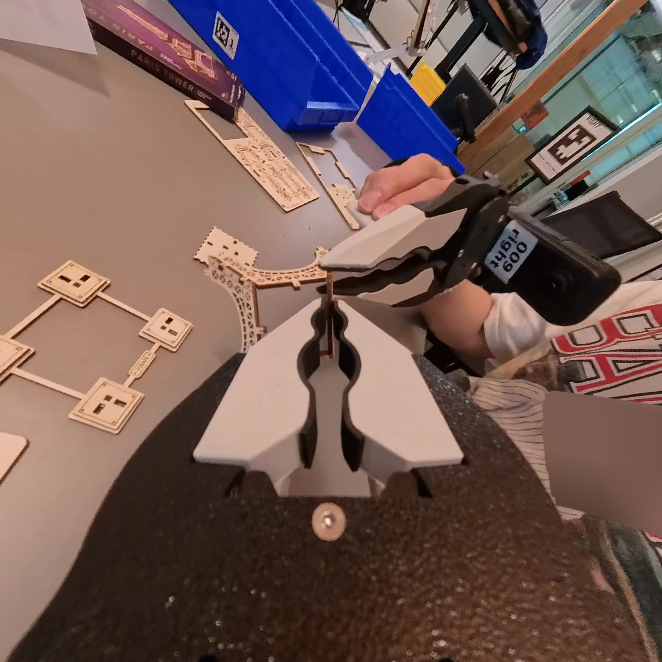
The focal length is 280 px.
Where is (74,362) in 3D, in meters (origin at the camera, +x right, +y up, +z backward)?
(-0.150, -0.019, -0.162)

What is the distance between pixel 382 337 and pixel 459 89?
1168 mm

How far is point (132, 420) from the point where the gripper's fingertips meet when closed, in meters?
0.138

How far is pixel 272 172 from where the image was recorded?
0.358 m

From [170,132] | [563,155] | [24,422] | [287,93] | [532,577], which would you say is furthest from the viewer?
[563,155]

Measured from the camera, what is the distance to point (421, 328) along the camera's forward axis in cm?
40.7

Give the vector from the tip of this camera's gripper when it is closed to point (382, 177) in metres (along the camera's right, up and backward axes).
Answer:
(0.037, 0.097, -0.048)

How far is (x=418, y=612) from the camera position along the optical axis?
4.0 centimetres

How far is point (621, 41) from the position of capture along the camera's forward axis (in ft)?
13.088

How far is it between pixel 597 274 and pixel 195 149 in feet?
1.205

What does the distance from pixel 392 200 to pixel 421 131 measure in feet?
1.939

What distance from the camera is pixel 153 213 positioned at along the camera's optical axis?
0.235 meters

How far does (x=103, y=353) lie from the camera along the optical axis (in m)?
0.172

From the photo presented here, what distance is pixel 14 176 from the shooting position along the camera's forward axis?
186mm

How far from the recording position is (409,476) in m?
0.060

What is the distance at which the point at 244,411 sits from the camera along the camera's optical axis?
0.076m

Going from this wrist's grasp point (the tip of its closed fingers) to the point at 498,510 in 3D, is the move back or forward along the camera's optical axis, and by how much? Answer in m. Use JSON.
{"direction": "back", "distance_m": 0.097}

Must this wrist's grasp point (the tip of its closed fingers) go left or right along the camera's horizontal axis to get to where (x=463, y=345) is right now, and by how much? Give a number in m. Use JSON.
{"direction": "right", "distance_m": 0.205}

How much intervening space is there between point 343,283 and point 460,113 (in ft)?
3.158

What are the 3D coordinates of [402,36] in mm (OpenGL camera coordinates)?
(1234, 5110, -4812)

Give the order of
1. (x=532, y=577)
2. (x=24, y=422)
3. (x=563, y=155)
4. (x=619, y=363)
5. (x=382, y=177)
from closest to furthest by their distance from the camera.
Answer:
(x=532, y=577) → (x=24, y=422) → (x=382, y=177) → (x=619, y=363) → (x=563, y=155)

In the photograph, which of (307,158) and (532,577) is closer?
(532,577)

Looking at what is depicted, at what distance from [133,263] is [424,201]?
0.209 meters

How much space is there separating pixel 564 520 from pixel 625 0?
409.6 centimetres

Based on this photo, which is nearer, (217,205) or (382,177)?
(382,177)

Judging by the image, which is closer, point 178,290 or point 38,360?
point 38,360

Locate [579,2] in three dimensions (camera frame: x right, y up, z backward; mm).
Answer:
(3577, 4717, -3994)
